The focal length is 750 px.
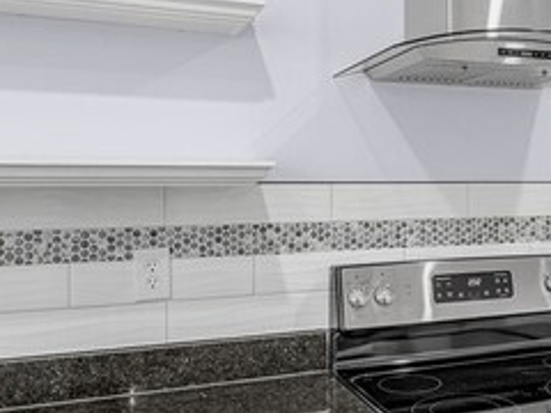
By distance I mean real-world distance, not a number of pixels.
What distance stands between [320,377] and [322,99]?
716mm

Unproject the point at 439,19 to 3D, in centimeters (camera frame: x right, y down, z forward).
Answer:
(40, -46, 180)

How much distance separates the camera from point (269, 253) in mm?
1961

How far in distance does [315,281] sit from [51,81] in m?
0.78

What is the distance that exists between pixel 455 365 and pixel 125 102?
3.49ft

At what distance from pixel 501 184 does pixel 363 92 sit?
0.50 metres

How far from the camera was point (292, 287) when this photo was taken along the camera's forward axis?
77.8 inches

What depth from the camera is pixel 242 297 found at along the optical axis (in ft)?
6.38

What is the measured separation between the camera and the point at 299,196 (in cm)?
198

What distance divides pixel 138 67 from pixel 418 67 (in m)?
0.67

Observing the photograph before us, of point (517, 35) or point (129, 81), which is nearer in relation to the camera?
point (517, 35)

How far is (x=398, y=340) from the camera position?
1937 mm

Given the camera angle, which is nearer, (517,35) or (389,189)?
(517,35)

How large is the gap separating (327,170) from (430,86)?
1.28 ft

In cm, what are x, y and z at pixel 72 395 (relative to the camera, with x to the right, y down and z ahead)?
(-44, 42, 186)

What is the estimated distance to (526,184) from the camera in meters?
2.15

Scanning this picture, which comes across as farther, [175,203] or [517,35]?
[175,203]

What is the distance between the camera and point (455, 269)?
6.42 ft

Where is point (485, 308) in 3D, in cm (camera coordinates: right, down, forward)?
(56, 28, 196)

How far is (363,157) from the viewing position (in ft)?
6.68

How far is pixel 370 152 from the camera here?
2.04 metres
